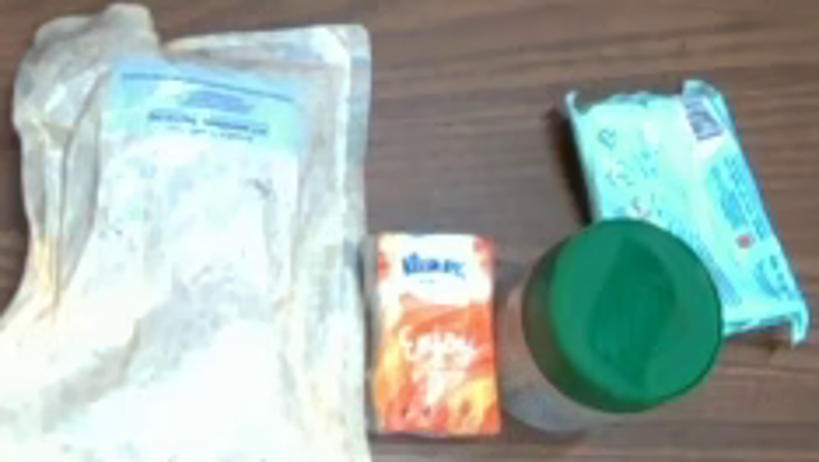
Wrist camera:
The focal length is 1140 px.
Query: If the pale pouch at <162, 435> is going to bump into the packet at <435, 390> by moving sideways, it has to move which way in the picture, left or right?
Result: right
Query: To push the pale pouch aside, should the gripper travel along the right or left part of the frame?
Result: left
